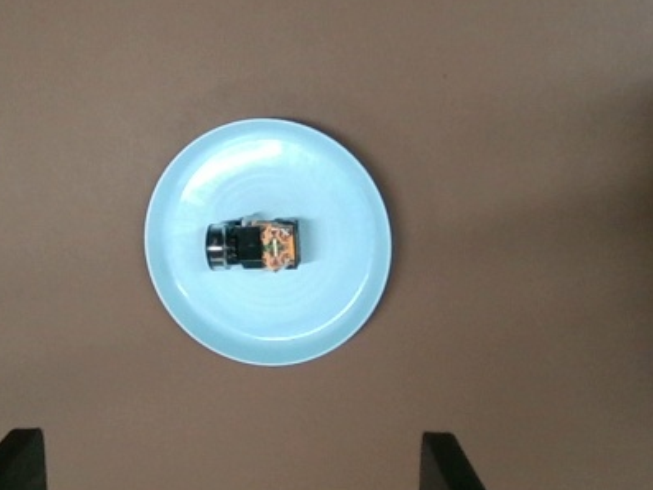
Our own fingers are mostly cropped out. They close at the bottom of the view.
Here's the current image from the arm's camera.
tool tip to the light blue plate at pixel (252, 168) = 330 mm.
